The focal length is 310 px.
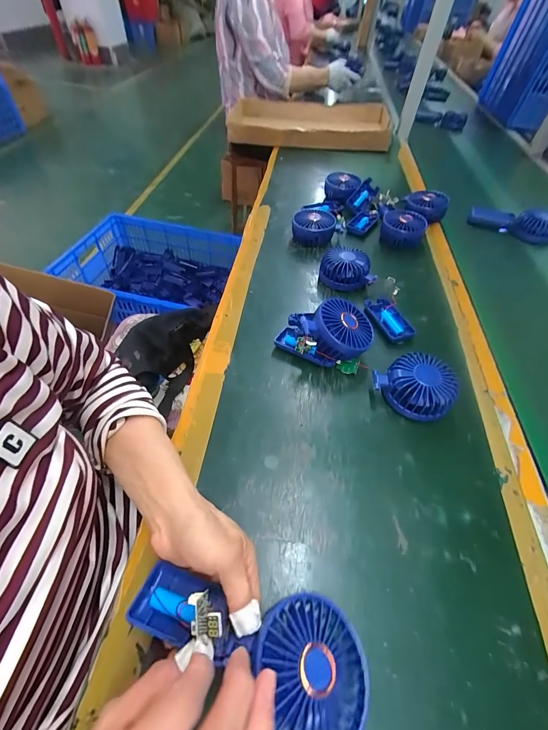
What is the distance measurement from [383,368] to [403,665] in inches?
12.50

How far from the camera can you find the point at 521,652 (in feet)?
0.870

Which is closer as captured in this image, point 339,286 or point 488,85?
point 339,286

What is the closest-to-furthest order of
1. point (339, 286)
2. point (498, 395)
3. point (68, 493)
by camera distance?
point (68, 493) → point (498, 395) → point (339, 286)

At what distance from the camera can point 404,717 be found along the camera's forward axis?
242 mm

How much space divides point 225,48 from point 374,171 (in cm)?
102.8

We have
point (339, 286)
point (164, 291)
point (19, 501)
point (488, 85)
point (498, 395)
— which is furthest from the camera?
point (488, 85)

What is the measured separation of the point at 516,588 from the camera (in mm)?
294

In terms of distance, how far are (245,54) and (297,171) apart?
0.834 metres

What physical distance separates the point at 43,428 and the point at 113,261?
1385 mm

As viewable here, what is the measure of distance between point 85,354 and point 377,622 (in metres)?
0.372

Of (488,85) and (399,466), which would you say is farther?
(488,85)

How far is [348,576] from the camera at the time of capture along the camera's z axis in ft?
0.984

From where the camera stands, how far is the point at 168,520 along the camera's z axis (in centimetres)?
24.6

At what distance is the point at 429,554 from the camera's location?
1.016ft

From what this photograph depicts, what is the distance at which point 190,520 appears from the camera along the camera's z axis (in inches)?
9.43

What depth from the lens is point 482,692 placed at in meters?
0.250

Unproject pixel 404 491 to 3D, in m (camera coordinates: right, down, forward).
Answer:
(0.145, 0.141, 0.345)

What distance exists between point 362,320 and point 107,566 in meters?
0.424

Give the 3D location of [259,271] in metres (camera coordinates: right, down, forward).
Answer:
(-0.027, -0.174, 0.581)

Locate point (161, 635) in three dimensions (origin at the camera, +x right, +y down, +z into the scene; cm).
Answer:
(-8.2, 19.6, 22.5)

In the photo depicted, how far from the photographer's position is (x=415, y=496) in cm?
34.2
